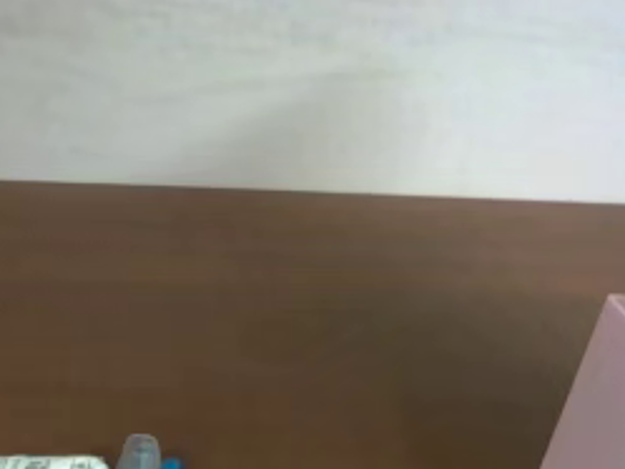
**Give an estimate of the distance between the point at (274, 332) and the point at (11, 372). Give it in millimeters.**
148

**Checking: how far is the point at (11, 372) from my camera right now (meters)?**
0.39

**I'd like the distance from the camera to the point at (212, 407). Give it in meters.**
0.39

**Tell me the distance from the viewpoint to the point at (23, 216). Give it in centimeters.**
55

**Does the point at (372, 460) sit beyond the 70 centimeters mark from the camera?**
no

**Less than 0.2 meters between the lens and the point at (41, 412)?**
no

